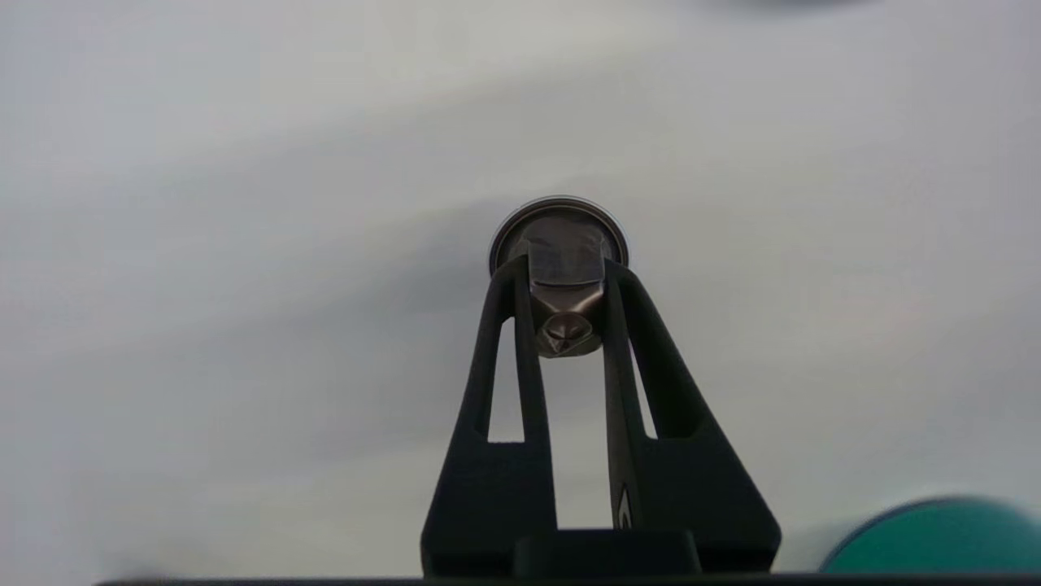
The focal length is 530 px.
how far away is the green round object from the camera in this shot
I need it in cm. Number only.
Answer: 21.1
